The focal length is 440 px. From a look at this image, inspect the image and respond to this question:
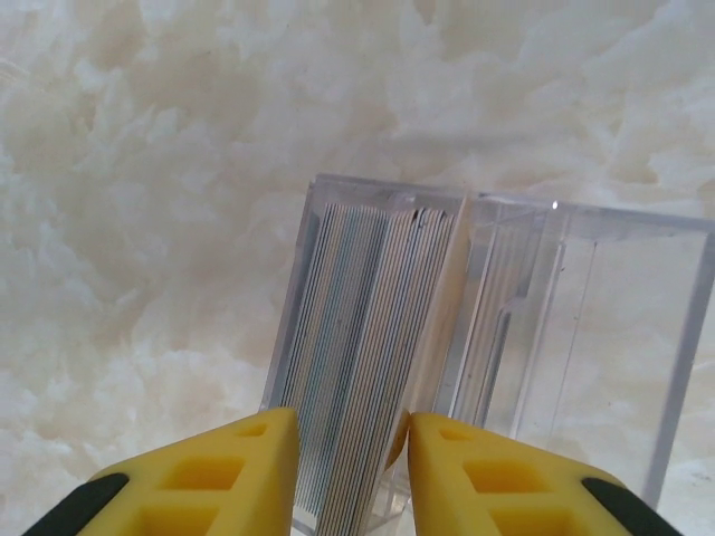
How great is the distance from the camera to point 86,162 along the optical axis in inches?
8.94

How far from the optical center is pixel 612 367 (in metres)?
0.146

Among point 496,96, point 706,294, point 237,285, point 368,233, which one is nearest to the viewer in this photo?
point 368,233

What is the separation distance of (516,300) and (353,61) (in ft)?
0.382

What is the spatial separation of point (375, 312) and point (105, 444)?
18.1 centimetres

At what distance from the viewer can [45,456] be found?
224 millimetres

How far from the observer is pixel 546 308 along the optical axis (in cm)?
15.3

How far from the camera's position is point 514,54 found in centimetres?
16.2

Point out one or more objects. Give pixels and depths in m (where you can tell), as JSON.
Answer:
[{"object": "clear stand", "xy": [593, 336]}, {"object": "cards", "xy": [356, 369], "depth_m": 0.105}]

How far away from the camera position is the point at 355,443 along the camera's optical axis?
103mm

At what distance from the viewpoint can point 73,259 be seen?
22.6cm

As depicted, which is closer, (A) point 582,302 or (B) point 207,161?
(A) point 582,302

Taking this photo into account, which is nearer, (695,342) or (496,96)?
(695,342)

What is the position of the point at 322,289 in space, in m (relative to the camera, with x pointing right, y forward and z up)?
(-0.007, 0.113, -0.005)

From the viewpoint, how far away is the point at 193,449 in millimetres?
72

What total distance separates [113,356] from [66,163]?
107mm

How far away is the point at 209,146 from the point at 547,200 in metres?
0.147

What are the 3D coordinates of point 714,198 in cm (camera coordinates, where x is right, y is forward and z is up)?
(11.7, 13.9, 2.4)
